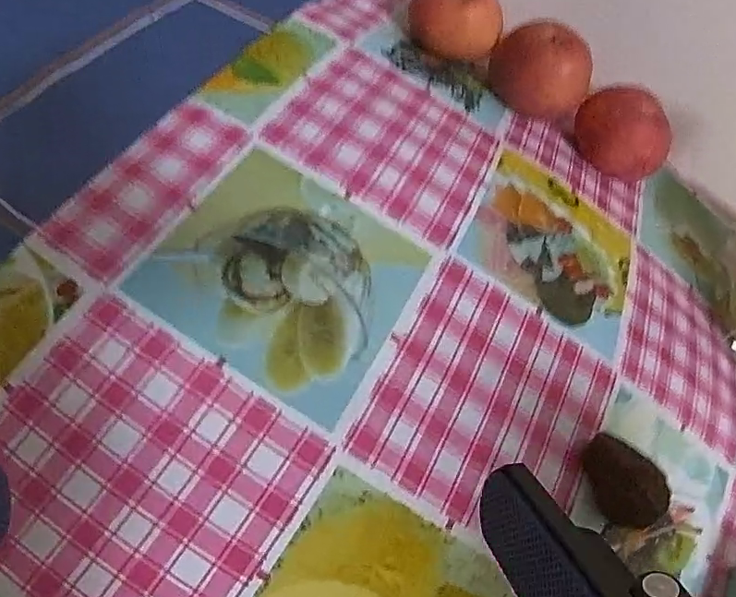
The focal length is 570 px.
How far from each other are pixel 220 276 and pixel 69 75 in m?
0.165

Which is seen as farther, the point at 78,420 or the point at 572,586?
the point at 78,420

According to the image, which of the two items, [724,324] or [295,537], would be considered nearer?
[295,537]

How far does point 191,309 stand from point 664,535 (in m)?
0.283

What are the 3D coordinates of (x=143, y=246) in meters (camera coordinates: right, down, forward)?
(-0.103, -0.024, 0.247)

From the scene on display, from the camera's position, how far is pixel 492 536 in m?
0.109

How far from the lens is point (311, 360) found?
0.816ft

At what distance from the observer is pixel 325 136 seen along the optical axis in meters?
0.315

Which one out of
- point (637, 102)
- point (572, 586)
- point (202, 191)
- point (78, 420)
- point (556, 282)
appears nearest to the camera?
point (572, 586)

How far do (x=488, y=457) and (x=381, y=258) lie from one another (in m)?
0.111

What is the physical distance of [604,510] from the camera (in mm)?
259

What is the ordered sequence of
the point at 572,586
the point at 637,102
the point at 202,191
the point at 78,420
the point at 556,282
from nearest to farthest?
the point at 572,586 → the point at 78,420 → the point at 202,191 → the point at 556,282 → the point at 637,102

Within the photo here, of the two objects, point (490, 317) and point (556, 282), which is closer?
point (490, 317)

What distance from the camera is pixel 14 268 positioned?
21.8cm

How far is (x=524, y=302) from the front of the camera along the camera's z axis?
30.5 cm

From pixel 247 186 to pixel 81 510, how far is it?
176mm

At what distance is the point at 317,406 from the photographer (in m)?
0.239

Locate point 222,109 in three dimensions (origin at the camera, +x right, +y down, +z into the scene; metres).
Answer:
(-0.080, -0.109, 0.303)

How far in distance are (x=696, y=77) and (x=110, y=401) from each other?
0.487m

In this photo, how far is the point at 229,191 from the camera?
0.912 feet

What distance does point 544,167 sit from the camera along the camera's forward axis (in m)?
0.377

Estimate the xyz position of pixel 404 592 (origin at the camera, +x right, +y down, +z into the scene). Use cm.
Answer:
(2.0, 12.1, 21.3)

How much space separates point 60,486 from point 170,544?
48 mm
